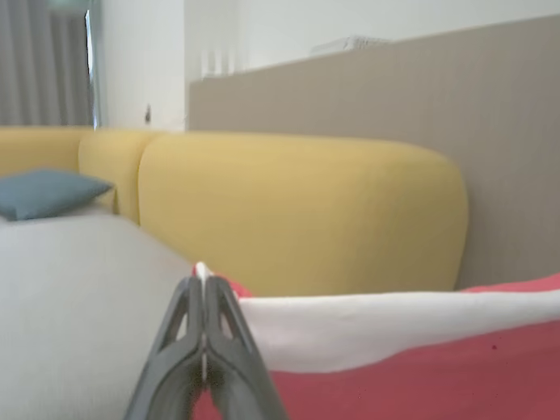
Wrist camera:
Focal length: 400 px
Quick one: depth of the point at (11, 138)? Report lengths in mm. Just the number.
2267
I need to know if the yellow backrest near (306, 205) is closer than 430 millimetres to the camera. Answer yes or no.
No
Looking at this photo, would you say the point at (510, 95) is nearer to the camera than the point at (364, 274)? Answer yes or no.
No
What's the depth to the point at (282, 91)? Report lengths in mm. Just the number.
1290
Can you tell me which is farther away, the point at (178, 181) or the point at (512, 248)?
point at (178, 181)
